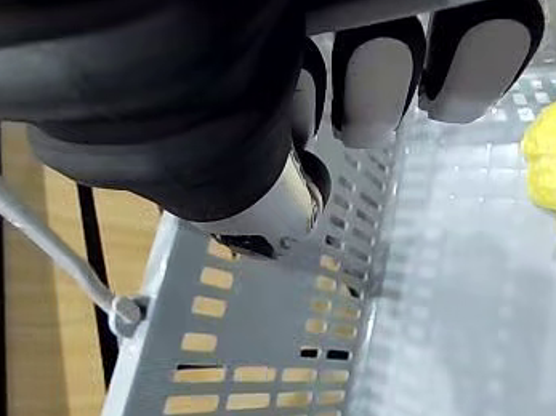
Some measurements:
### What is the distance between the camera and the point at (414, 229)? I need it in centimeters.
Depth: 34.4 cm.

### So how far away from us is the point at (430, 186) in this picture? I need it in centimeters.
It's roughly 34.6 cm from the lens.

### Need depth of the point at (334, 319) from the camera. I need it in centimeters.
About 32.8 cm.

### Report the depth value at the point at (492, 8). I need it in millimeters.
Looks like 85 mm.

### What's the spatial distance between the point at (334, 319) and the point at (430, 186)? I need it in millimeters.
Looks like 117 mm.

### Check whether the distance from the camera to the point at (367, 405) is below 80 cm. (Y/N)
Y

